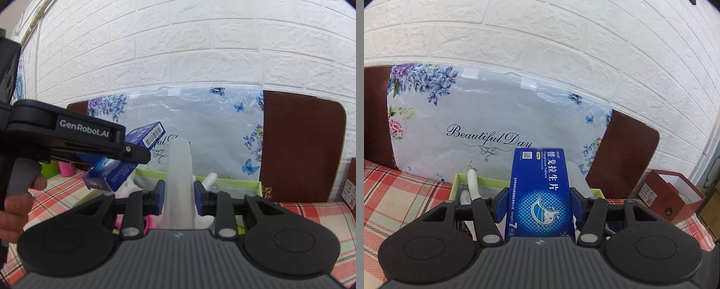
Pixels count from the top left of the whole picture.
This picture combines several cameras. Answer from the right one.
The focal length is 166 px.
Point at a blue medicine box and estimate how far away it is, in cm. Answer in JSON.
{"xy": [541, 191], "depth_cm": 13.4}
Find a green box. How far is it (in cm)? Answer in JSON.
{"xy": [484, 180], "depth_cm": 25.9}
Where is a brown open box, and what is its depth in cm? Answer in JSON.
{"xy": [672, 197], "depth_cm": 35.2}
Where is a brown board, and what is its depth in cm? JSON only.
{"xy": [628, 155], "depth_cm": 39.1}
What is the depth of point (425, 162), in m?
0.308
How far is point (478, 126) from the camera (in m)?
0.293
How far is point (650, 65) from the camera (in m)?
0.300
